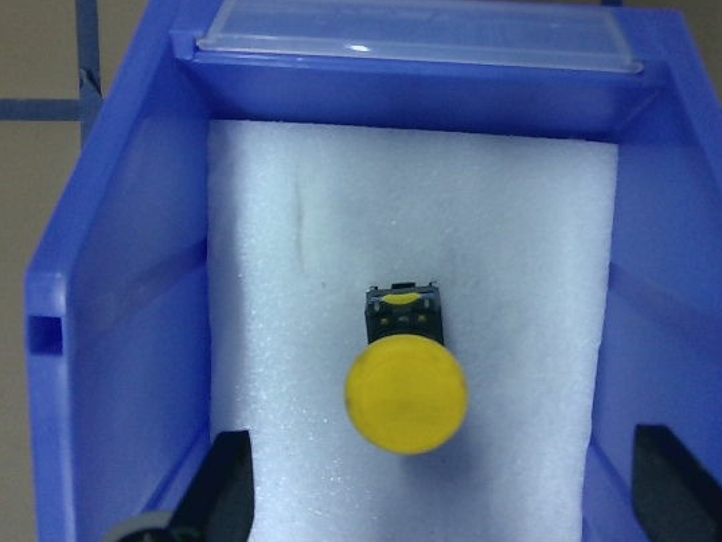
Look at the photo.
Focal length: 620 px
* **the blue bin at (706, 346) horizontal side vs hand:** Right
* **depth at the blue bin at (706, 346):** 7 in
